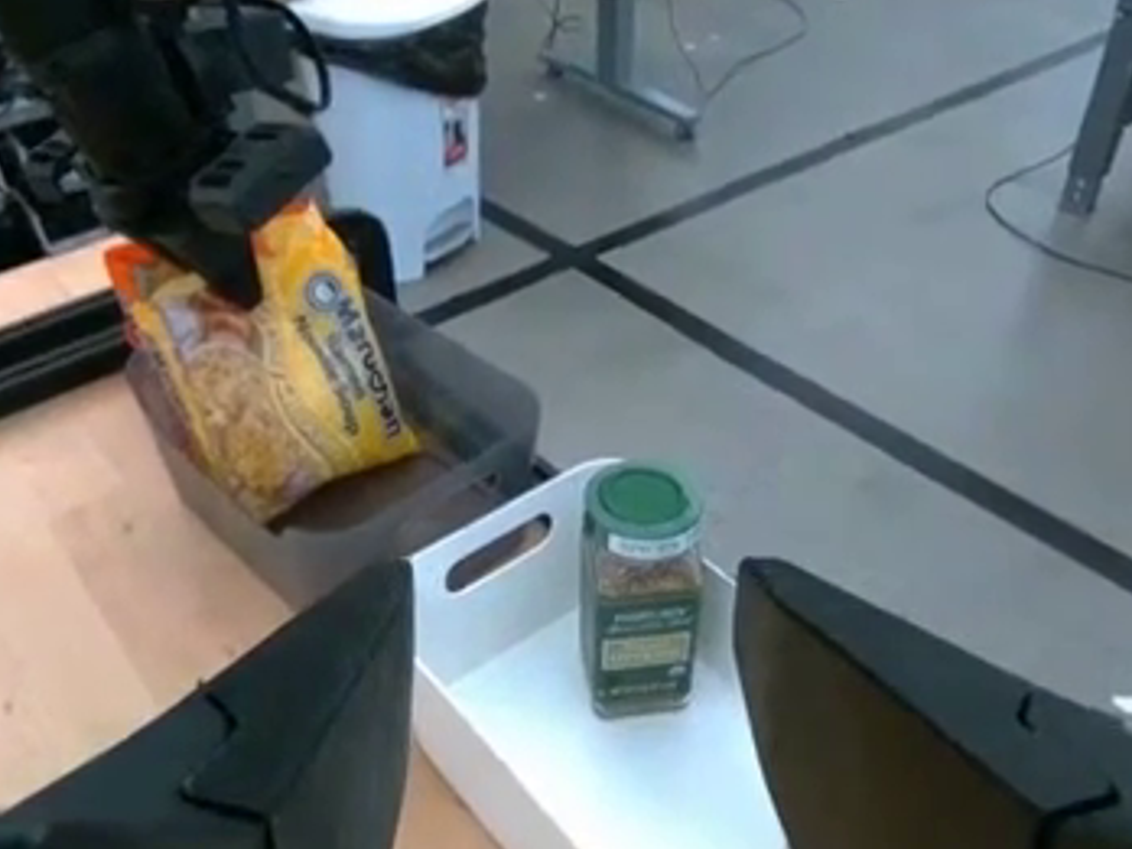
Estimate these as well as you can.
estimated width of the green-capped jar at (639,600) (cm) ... 4.6
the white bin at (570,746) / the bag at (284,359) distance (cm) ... 23.4
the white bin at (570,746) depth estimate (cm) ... 43.8
